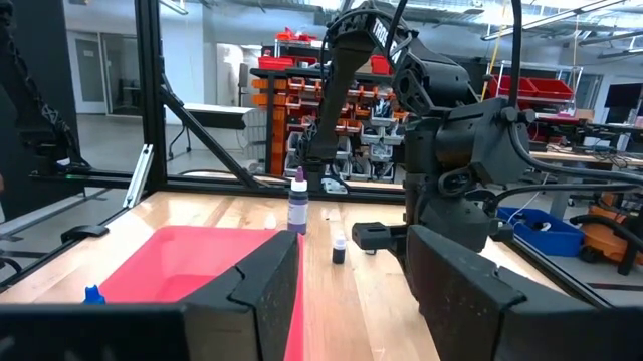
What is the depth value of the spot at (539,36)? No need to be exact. approximately 4.2 metres
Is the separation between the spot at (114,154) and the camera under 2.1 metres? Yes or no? no
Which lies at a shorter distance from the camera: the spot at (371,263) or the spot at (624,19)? the spot at (371,263)
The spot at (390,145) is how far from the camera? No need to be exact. approximately 2.2 metres
